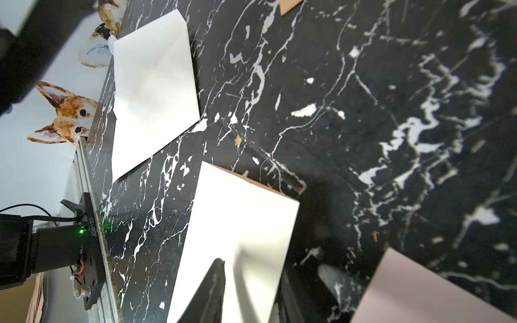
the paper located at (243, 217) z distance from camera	10.2 cm
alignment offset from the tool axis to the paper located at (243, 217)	Left by 0.5 cm and up by 1.7 cm
